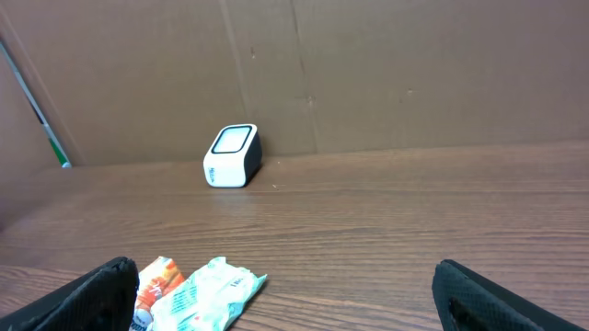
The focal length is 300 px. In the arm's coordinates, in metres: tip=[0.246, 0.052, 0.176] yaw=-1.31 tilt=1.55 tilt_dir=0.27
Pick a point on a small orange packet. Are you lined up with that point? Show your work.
Small orange packet: pixel (160, 276)
Spot straight below the gripper: below the image
Gap right in the image ≈ -0.168 m
Gap up in the image ≈ 0.161 m
Image right, in the arm's axes = (cos(yaw), sin(yaw)) = (cos(-1.31), sin(-1.31)) = (0.258, -0.966)
Image up, in the arm's axes = (-sin(yaw), cos(yaw)) = (0.966, 0.258)
Move = gap right · image right + gap up · image up = -0.168 · (0.258, -0.966) + 0.161 · (0.966, 0.258) = (0.112, 0.204) m
Target = tip + move = (0.246, 0.052) + (0.112, 0.204) = (0.358, 0.256) m
Length of the move = √(0.112² + 0.204²) = 0.233 m
Lined up (within 0.02 m)? 0.233 ≥ 0.02, so no
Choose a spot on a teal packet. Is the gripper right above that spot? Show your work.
Teal packet: pixel (201, 307)
Spot straight below the gripper: below the image
Gap right in the image ≈ -0.123 m
Gap up in the image ≈ 0.134 m
Image right, in the arm's axes = (cos(yaw), sin(yaw)) = (cos(-1.31), sin(-1.31)) = (0.258, -0.966)
Image up, in the arm's axes = (-sin(yaw), cos(yaw)) = (0.966, 0.258)
Move = gap right · image right + gap up · image up = -0.123 · (0.258, -0.966) + 0.134 · (0.966, 0.258) = (0.098, 0.153) m
Target = tip + move = (0.246, 0.052) + (0.098, 0.153) = (0.344, 0.205) m
Length of the move = √(0.098² + 0.153²) = 0.182 m
Lined up (within 0.02 m)? 0.182 ≥ 0.02, so no
